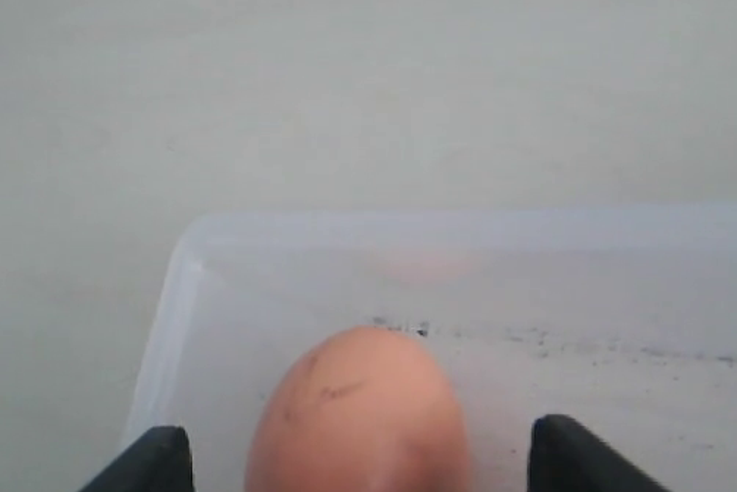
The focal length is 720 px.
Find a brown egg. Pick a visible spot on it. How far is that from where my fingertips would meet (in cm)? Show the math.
Where the fingertips would meet: at (359, 477), depth ≈ 12.0 cm
Brown egg: at (354, 483), depth ≈ 12.2 cm
Forward = object depth − fingertip depth = 12.2 − 12.0 = 0.2 cm
Right of the fingertips ≈ -0.1 cm
Down from the fingertips ≈ 0.1 cm
Total distance = √(forward² + right² + down²) = √(0.2² + (-0.1)² + 0.1²) = 0.2 cm
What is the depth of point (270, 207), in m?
0.215
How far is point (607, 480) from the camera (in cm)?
9.3
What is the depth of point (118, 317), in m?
0.239
